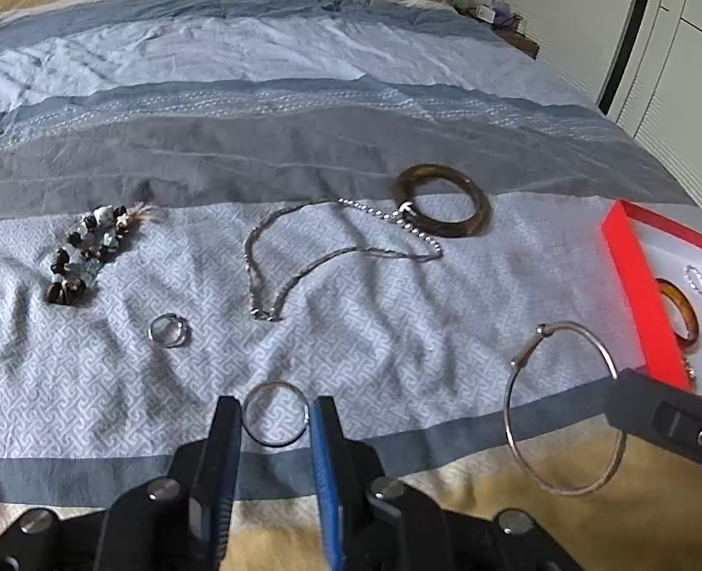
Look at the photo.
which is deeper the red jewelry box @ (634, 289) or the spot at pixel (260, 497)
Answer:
The red jewelry box @ (634, 289).
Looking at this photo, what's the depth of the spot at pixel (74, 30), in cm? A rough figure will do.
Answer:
57 centimeters.
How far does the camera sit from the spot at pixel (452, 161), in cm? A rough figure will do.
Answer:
38 centimeters.
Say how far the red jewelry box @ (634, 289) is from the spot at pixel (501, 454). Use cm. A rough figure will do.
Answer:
21 centimeters.
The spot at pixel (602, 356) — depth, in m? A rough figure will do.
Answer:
0.26 meters.
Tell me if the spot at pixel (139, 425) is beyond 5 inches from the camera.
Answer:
Yes.
